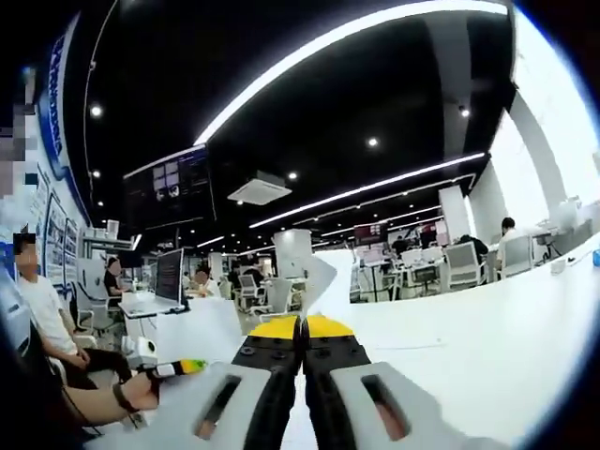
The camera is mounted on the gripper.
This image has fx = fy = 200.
Q1. If I'm looking through this camera, how far away is the surface at <320, 148>?
A) 1.60 metres
B) 2.84 metres
A1. B

Q2. How far off is the surface at <412, 153> from whoever took this picture?
A) 2.86 metres
B) 1.50 metres
C) 5.44 metres
A2. A

Q3. I'd like the distance from the camera to the surface at <420, 196>.
A) 6.46 metres
B) 3.06 metres
C) 4.45 metres
D) 2.11 metres
A3. C

Q4. Is the distance from the camera to the surface at <376, 233> greater than the distance to the surface at <187, 111>?
A) Yes
B) No
A4. A

Q5. The surface at <261, 140>: less than 5.6 metres from camera?
A) No
B) Yes
A5. B

